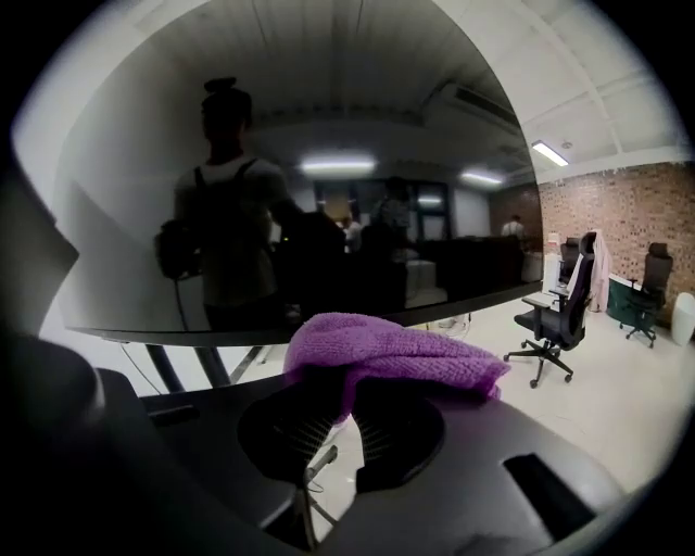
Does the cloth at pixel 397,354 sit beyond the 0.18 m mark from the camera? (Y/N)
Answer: N.
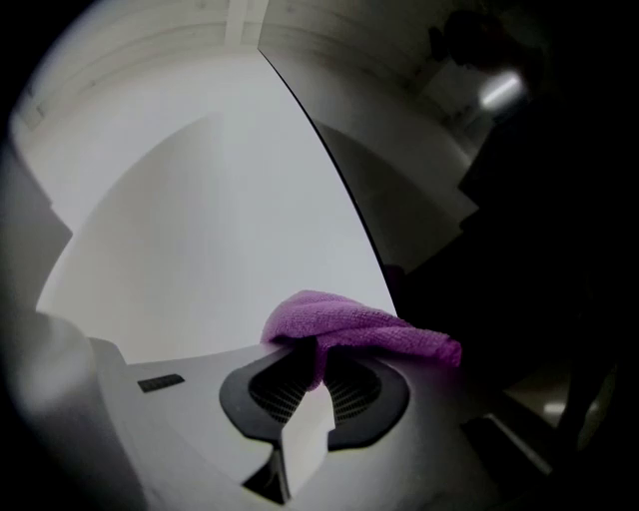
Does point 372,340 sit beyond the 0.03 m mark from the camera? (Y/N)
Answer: Y.
